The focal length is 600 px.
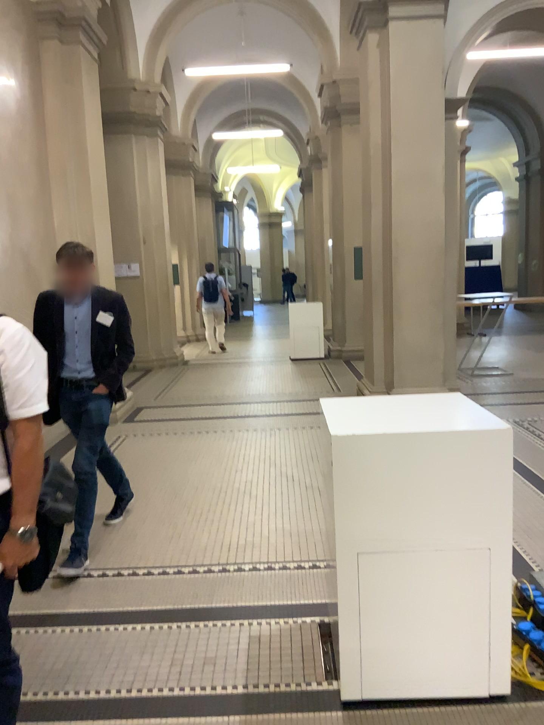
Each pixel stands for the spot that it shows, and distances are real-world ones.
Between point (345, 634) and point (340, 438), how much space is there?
713mm

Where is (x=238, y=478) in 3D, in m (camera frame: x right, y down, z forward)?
(-0.24, 0.92, 4.48)

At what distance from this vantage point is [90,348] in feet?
11.3

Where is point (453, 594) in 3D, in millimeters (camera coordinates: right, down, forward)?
(633, 833, 2098)

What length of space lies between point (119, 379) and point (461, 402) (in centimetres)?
201

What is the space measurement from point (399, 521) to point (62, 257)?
2.23m

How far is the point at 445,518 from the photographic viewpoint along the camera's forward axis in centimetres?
206

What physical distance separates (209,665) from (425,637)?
34.0 inches

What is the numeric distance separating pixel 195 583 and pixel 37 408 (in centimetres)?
166

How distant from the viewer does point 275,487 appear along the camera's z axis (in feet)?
14.1

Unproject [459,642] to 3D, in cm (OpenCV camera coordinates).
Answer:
(66, 101, 212)

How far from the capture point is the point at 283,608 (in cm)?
278

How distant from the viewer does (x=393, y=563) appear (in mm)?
2088

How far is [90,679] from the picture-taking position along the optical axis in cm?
233

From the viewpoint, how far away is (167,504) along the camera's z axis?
405cm

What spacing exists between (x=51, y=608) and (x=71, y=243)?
186 cm

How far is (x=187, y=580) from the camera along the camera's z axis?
3.06m

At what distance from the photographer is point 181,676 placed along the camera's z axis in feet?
7.64
